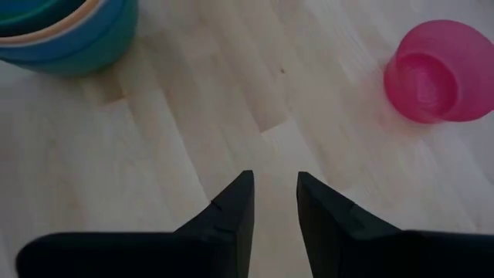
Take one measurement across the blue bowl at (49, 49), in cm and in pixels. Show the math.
Physical size ≈ 10.2 cm
Opposite edges: (12, 60), (119, 13)
Size in the image = sqrt((119 - 12)^2 + (60 - 13)^2) = 117 px
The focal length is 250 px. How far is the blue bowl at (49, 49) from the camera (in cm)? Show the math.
Depth = focal length * physical size / size in the image = 250 * 10.2 / 117 = 21.8 cm
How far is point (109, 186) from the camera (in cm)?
28.2
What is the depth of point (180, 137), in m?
0.294
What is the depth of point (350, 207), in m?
0.071
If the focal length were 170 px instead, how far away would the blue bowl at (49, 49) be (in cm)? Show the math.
Depth = focal length * physical size / size in the image = 170 * 10.2 / 117 = 14.8 cm
